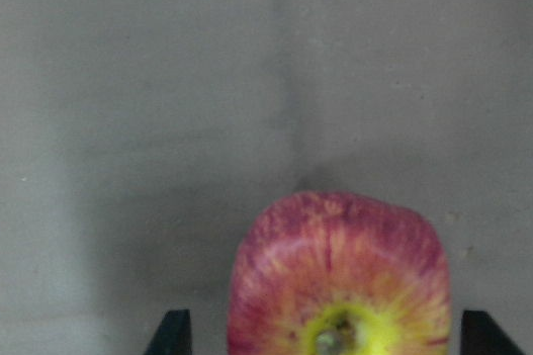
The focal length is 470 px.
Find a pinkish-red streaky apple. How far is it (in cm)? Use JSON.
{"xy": [342, 303], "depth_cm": 11.1}
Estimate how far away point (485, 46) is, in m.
0.161
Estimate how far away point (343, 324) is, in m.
0.112
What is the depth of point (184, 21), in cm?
16.7
